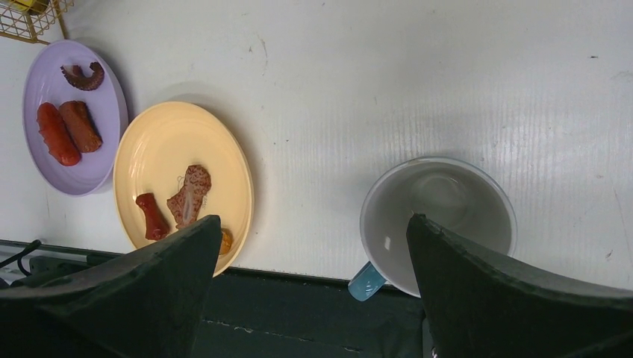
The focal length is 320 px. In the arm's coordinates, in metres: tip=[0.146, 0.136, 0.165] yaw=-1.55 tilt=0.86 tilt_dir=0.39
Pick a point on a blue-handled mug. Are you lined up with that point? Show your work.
Blue-handled mug: pixel (438, 186)
Going straight down, the gripper lands at: (383, 186)
Gap right in the picture: about 0.048 m
Gap up in the picture: about 0.002 m
Picture right, in the arm's axes = (cos(yaw), sin(yaw)) = (cos(-1.55), sin(-1.55)) = (0.021, -1.000)
Picture up, in the arm's axes = (-sin(yaw), cos(yaw)) = (1.000, 0.021)
Move = gap right * picture right + gap up * picture up = 0.048 * (0.021, -1.000) + 0.002 * (1.000, 0.021) = (0.003, -0.048) m
New position = tip + move = (0.146, 0.136) + (0.003, -0.048) = (0.149, 0.088) m
Length of the move = sqrt(0.003^2 + (-0.048)^2) = 0.048 m
Lined up (within 0.02 m)? 0.048 >= 0.02, so no
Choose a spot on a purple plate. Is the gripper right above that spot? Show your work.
Purple plate: pixel (78, 179)
Going straight down, the gripper lands at: (383, 186)
Gap right in the picture: about -0.420 m
Gap up in the picture: about -0.005 m, ignoring height (the point only appears above the landing spot because of the viewpoint)
Picture right, in the arm's axes = (cos(yaw), sin(yaw)) = (cos(-1.55), sin(-1.55)) = (0.021, -1.000)
Picture up, in the arm's axes = (-sin(yaw), cos(yaw)) = (1.000, 0.021)
Move = gap right * picture right + gap up * picture up = -0.420 * (0.021, -1.000) + (-0.005) * (1.000, 0.021) = (-0.014, 0.420) m
New position = tip + move = (0.146, 0.136) + (-0.014, 0.420) = (0.132, 0.556) m
Length of the move = sqrt((-0.014)^2 + 0.420^2) = 0.420 m
Lined up (within 0.02 m)? 0.420 >= 0.02, so no
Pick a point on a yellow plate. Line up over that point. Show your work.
Yellow plate: pixel (177, 137)
Going straight down, the gripper lands at: (383, 186)
Gap right in the picture: about -0.235 m
Gap up in the picture: about 0.048 m
Picture right, in the arm's axes = (cos(yaw), sin(yaw)) = (cos(-1.55), sin(-1.55)) = (0.021, -1.000)
Picture up, in the arm's axes = (-sin(yaw), cos(yaw)) = (1.000, 0.021)
Move = gap right * picture right + gap up * picture up = -0.235 * (0.021, -1.000) + 0.048 * (1.000, 0.021) = (0.043, 0.236) m
New position = tip + move = (0.146, 0.136) + (0.043, 0.236) = (0.189, 0.372) m
Length of the move = sqrt(0.043^2 + 0.236^2) = 0.240 m
Lined up before moving (within 0.02 m)? 0.240 >= 0.02, so no
